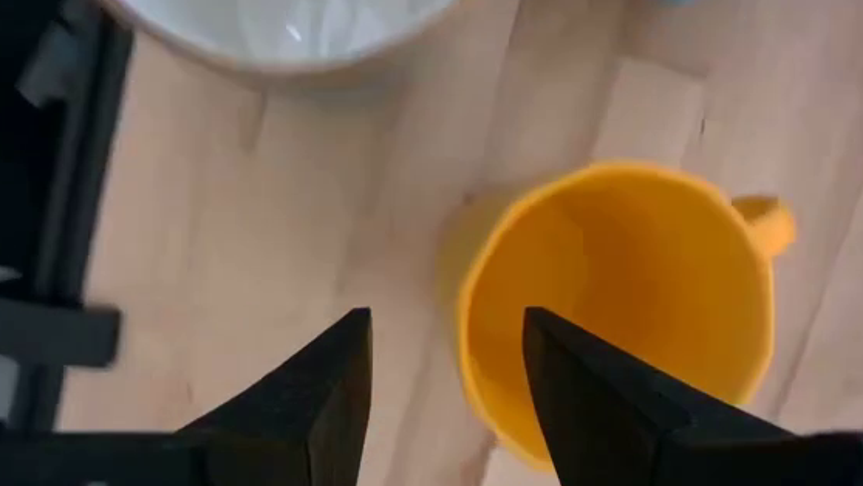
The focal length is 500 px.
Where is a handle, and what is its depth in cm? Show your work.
Pixel: (769, 215)
Opposite edges: (754, 196), (785, 248)
Span in pixels = √((785 - 754)² + (248 - 196)²) = 61 px
Physical span ≈ 1.9 cm
Depth = focal length · physical span / span in pixels = 500 · 1.9 / 61 = 15.6 cm
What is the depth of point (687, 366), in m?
0.157
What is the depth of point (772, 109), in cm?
22.9
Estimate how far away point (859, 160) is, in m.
0.235
